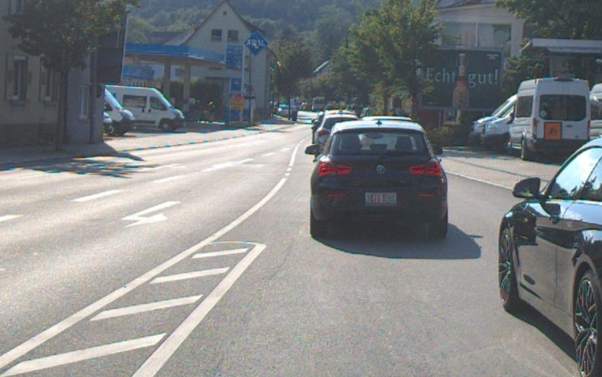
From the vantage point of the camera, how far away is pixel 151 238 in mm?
15443

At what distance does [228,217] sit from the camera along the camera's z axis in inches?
739

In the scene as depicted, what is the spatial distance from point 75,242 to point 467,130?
43.1 metres

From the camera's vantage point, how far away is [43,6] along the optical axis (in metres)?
41.0

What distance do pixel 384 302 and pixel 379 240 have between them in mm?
5024

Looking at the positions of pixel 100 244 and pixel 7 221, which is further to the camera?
pixel 7 221

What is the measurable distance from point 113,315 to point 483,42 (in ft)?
179

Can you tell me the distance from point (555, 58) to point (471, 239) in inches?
1658

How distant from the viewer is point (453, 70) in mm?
56473

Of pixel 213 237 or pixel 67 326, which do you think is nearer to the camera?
pixel 67 326

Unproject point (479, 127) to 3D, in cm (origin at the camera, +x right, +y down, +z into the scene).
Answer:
(739, -240, 5079)

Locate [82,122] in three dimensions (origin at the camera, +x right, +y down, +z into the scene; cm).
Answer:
(-914, -268, 5251)

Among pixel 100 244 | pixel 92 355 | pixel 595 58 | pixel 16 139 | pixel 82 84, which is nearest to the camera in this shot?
pixel 92 355

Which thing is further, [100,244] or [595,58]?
[595,58]

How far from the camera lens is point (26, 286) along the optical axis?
11.2 metres

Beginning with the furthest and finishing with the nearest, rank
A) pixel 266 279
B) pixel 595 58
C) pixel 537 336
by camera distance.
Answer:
pixel 595 58 > pixel 266 279 > pixel 537 336

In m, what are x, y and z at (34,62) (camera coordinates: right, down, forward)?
(-9.97, -4.50, 46.81)

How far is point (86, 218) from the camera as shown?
18.2 m

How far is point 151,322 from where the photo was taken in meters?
9.21

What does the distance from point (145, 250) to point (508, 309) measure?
17.4 feet

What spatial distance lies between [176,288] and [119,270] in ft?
4.41

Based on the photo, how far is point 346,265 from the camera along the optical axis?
41.9ft

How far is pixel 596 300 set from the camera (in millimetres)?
6992
